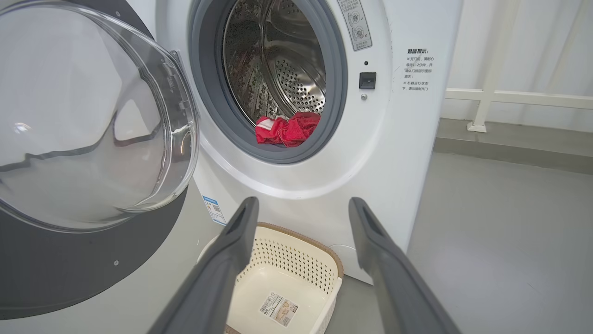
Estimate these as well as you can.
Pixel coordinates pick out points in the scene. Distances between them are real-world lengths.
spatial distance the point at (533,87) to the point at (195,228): 137.3 centimeters
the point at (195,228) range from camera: 77.1 centimeters
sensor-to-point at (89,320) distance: 52.8 centimeters
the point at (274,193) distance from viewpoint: 52.5 centimeters
